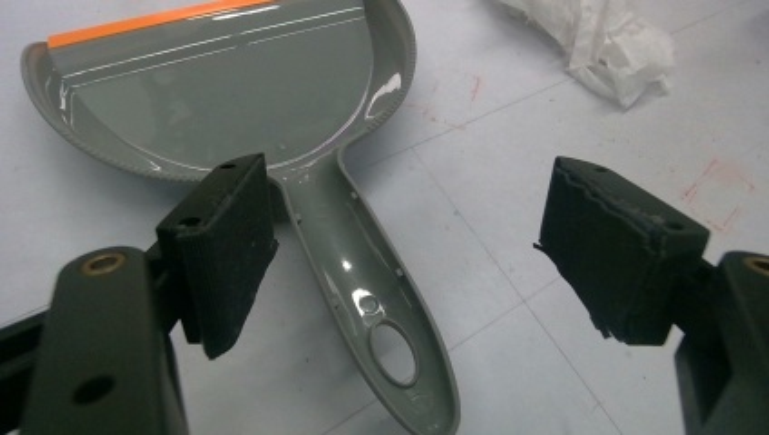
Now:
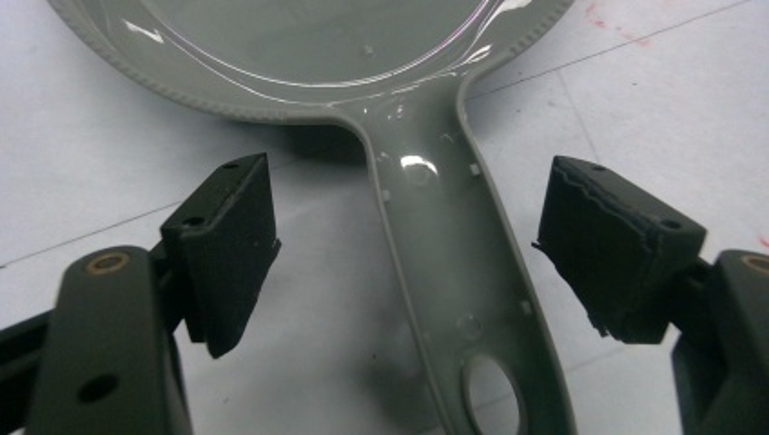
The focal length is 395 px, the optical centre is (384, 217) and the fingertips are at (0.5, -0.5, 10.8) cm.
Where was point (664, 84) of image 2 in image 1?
[480, 150]
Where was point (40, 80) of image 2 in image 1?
[20, 189]
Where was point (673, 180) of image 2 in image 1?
[500, 206]
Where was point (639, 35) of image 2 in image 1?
[458, 124]
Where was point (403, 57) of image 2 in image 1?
[306, 147]
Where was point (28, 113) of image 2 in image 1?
[7, 213]
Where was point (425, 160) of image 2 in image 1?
[325, 203]
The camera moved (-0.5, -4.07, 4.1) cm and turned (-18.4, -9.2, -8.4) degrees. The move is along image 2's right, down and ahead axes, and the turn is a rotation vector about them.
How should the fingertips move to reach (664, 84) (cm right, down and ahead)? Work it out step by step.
Same point in image 1: (480, 150)
Lens distortion: small
Corrected for the turn = (480, 150) rotated by (18.4, 9.2, 8.4) degrees = (587, 22)
Shift in x = 587 - 664 = -77 px
Pixels from centre = 587 - 384 = 203 px
Depth = (focal length × move right - pixels from centre × move ahead) / shift = (395 × (-0.5) - 203 × 4.1) / (-77) = (-197.5 - 832.3) / (-77) = -1029.8 / (-77) = 13.4 cm
Right of the camera = (x - centre x) × depth / focal length = (664 - 384) × 13.4 / 395 = 9.5 cm
Down from the camera = (y - centre y) × depth / focal length = (84 - 217) × 13.4 / 395 = -4.5 cm
From the fingertips = (right, down, depth) - fingertips = (9.5, -4.5, 13.4) - (0.5, -0.5, 10.8) = (9.0, -4.0, 2.6) cm
Between the fingers? no
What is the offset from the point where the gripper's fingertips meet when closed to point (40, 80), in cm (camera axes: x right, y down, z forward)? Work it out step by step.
Same point in image 1: (20, 189)
Lens distortion: small
Corrected for the turn = (20, 189) rotated by (18.4, 9.2, 8.4) degrees = (113, 18)
Shift in x = 113 - 40 = 73 px
Pixels from centre = 113 - 384 = -271 px
Depth = (focal length × move right - pixels from centre × move ahead) / shift = (395 × (-0.5) - (-271) × 4.1) / 73 = (-197.5 - (-1111.1)) / 73 = 913.6 / 73 = 12.5 cm
Right of the camera = (x - centre x) × depth / focal length = (40 - 384) × 12.5 / 395 = -10.9 cm
Down from the camera = (y - centre y) × depth / focal length = (80 - 217) × 12.5 / 395 = -4.3 cm
From the fingertips = (right, down, depth) - fingertips = (-10.9, -4.3, 12.5) - (0.5, -0.5, 10.8) = (-11.4, -3.8, 1.7) cm
Between the fingers? no
